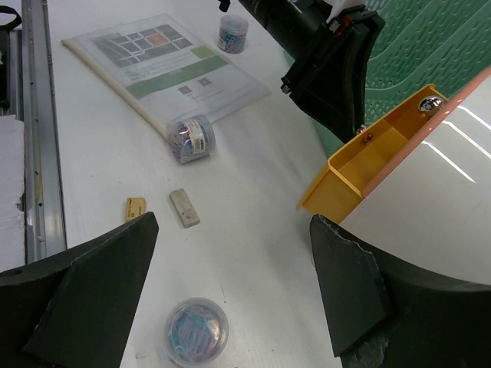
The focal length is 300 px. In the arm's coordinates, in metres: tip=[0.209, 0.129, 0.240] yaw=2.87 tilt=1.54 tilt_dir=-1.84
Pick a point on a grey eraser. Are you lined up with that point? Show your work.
Grey eraser: pixel (179, 198)
Spot straight below the gripper: (200, 315)
Error right in the image ≈ -0.041 m
Error up in the image ≈ 0.155 m
Image right, in the arm's axes = (cos(yaw), sin(yaw)) = (cos(2.87), sin(2.87)) = (-0.963, 0.268)
Image up, in the arm's axes = (-sin(yaw), cos(yaw)) = (-0.268, -0.963)
Move = error right × image right + error up × image up = -0.041 × (-0.963, 0.268) + 0.155 × (-0.268, -0.963) = (-0.002, -0.160) m
Target = tip + move = (0.209, 0.129) + (-0.002, -0.160) = (0.207, -0.031) m
Length of the move = √((-0.002)² + (-0.160)²) = 0.160 m
Lined up (within 0.02 m)? 0.160 ≥ 0.02, so no
